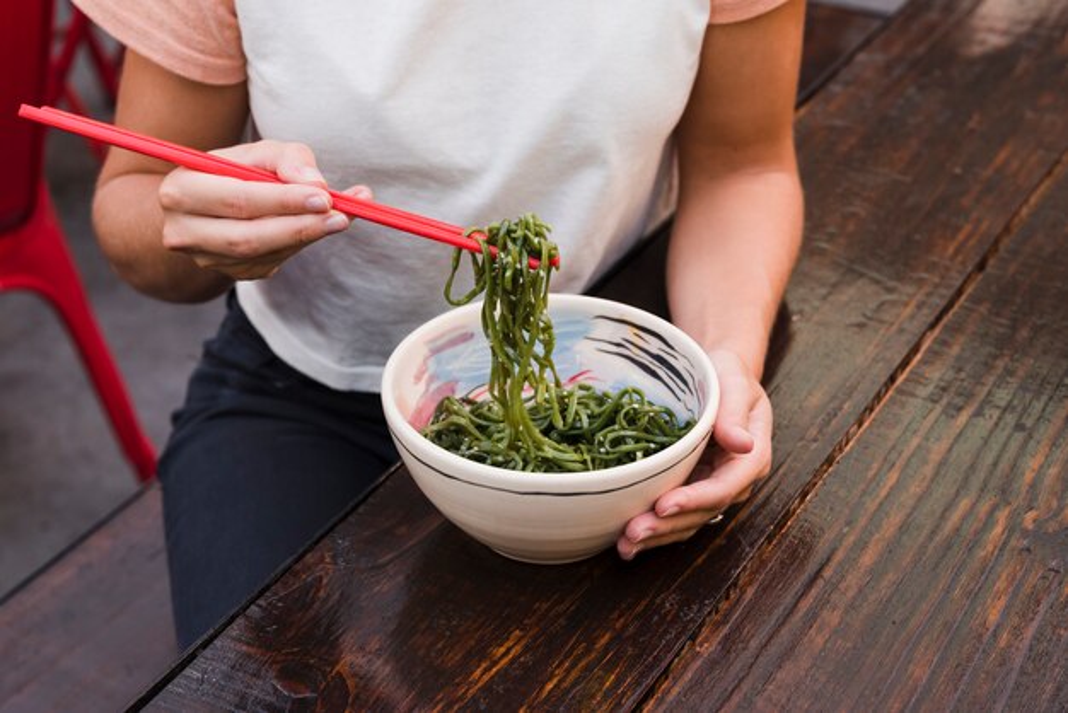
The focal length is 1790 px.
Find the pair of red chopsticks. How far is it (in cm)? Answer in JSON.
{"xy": [249, 176], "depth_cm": 79.3}
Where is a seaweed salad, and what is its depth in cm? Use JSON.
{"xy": [533, 377], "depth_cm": 81.9}
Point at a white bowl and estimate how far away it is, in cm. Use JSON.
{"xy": [550, 497], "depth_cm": 73.9}
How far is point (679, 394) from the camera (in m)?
0.824
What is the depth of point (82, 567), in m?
1.119
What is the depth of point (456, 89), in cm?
91.3
